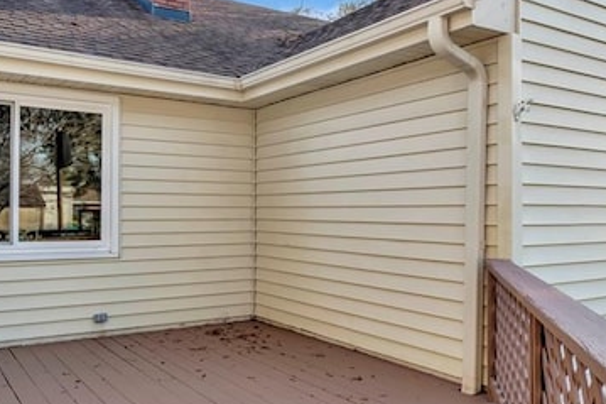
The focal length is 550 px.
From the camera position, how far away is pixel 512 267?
134 inches

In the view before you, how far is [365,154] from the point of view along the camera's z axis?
496 cm

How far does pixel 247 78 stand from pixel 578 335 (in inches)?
178

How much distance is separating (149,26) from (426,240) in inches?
168

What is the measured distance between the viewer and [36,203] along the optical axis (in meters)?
4.94

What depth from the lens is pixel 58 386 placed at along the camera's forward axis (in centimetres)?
371

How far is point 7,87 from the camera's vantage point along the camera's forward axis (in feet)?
15.5

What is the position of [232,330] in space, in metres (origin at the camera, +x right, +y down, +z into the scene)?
(-0.75, 1.34, 5.67)

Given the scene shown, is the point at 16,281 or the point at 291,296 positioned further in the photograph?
the point at 291,296

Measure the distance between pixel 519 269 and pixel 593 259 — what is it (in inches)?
64.1

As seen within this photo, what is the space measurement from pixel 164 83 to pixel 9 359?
2854 millimetres

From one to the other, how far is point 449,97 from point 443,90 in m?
0.09

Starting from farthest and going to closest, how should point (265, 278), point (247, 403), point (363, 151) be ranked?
point (265, 278) → point (363, 151) → point (247, 403)

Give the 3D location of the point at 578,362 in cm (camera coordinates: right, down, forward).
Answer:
(82, 49, 174)

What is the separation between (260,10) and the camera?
9927mm

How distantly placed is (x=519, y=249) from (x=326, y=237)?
190 centimetres

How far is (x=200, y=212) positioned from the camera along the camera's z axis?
232 inches

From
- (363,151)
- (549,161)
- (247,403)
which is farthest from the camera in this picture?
(363,151)

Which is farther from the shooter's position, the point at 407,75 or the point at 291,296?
the point at 291,296

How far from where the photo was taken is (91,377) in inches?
154

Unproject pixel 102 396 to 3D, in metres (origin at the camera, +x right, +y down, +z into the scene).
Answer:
(-1.35, 1.30, 3.53)

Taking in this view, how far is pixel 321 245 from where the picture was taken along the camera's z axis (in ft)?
17.8

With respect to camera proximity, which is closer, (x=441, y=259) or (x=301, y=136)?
(x=441, y=259)
